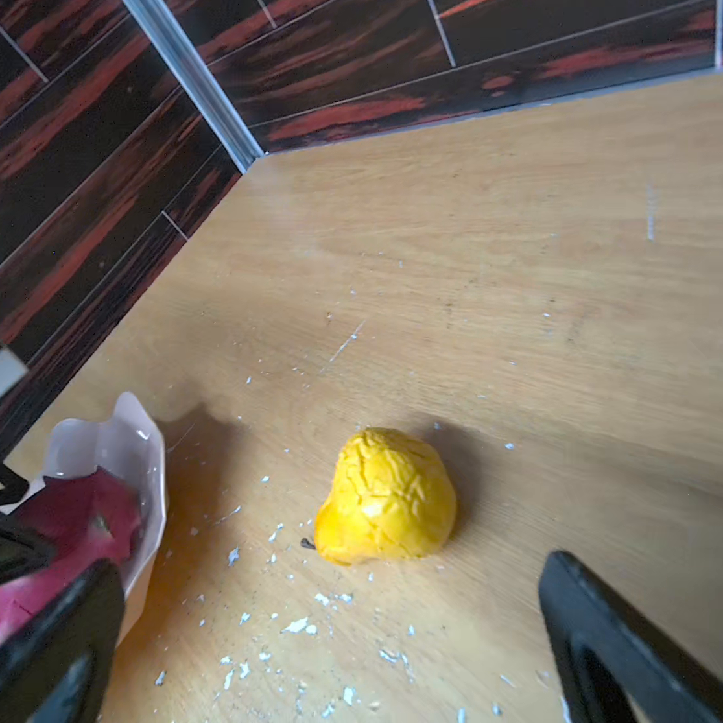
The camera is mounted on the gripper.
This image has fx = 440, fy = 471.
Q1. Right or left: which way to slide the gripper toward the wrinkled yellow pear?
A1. right

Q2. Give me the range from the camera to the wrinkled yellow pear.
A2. about 20.6 cm

